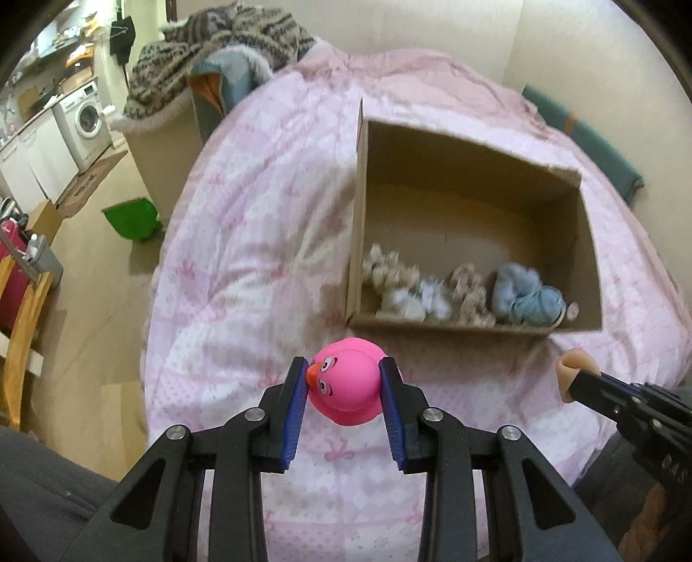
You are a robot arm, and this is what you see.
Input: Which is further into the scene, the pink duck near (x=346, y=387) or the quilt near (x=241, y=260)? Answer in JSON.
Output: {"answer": "quilt"}
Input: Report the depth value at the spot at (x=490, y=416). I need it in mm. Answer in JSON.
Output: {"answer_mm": 216}
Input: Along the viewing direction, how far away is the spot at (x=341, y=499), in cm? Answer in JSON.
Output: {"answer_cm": 16.8}
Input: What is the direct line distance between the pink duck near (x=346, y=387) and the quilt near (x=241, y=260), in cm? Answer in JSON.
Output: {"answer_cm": 23.7}
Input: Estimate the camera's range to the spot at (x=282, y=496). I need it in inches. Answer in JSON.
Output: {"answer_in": 6.5}
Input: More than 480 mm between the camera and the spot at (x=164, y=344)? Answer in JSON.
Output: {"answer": false}
